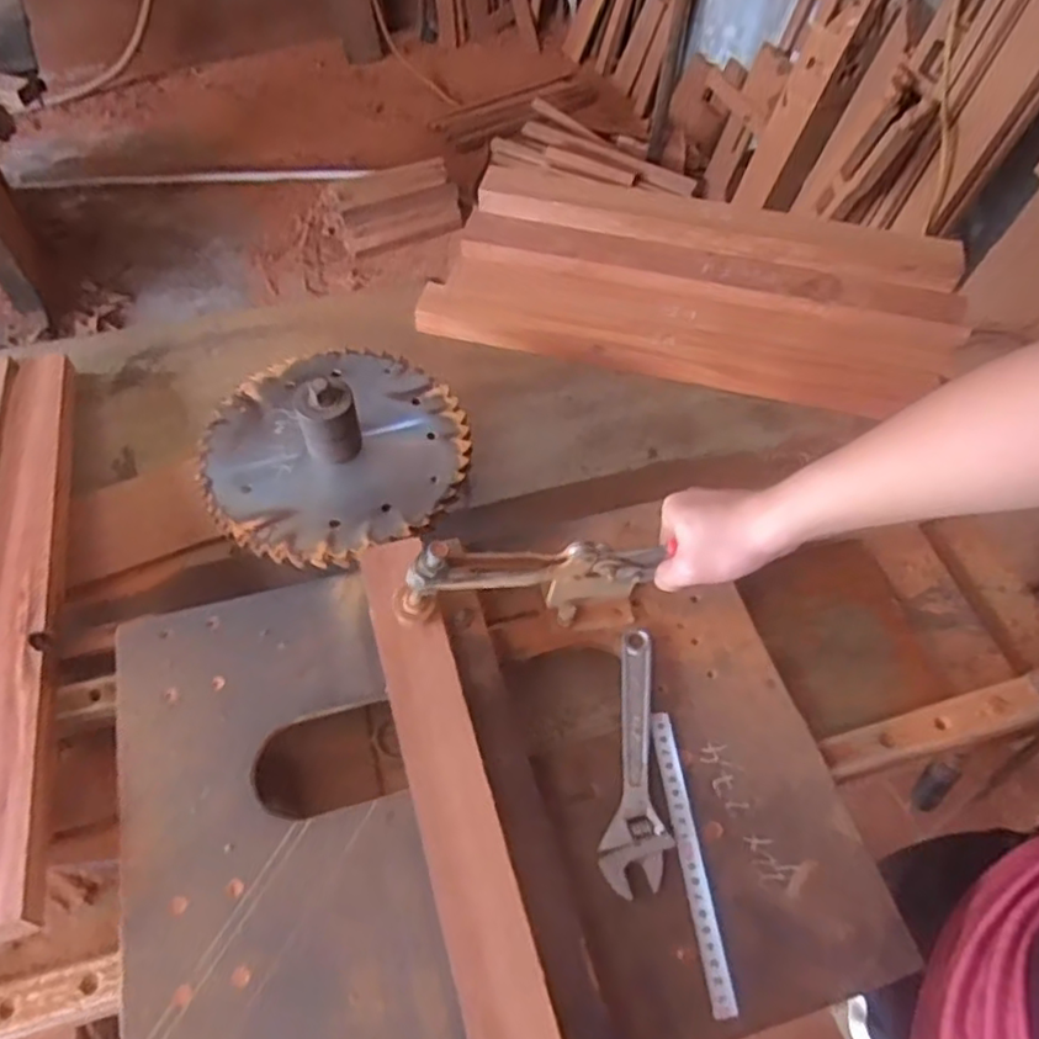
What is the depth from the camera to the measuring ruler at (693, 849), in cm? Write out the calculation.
Edges: (660, 712), (728, 1019)
Actual size across the view ≈ 22.0 cm
Size in pixels = √((728 − 660)² + (1019 − 712)²) = 314 px
Focal length ≈ 780 px
Distance from the camera = focal length × actual size ÷ size in pixels = 780 × 22.0 ÷ 314 = 54.6 cm
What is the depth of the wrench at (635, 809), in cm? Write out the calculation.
Edges: (633, 630), (631, 901)
Actual size across the view ≈ 20.1 cm
Size in pixels = √((633 − 631)² + (901 − 630)²) = 271 px
Distance from the camera = focal length × actual size ÷ size in pixels = 780 × 20.1 ÷ 271 = 57.9 cm
